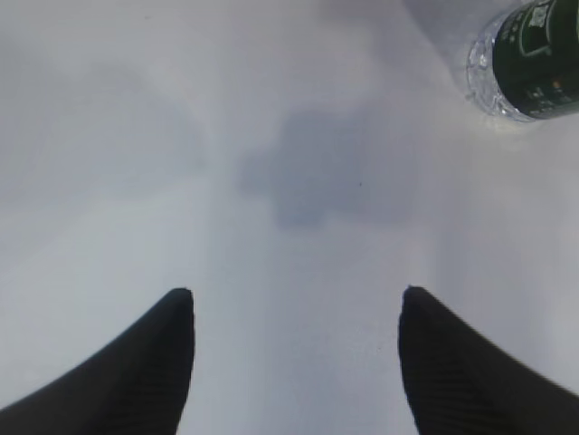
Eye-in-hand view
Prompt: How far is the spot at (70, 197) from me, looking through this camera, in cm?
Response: Maybe 21.9 centimeters.

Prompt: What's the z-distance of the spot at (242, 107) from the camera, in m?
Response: Roughly 0.232 meters from the viewpoint.

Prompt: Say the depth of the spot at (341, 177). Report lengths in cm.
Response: The camera is 24.4 centimeters from the spot at (341, 177).

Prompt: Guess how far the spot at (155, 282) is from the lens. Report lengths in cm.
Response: I'd estimate 22.8 centimeters.

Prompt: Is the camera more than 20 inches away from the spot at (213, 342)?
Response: Nope.

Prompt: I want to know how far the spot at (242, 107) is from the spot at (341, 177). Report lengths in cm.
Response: It's about 6.5 centimeters.

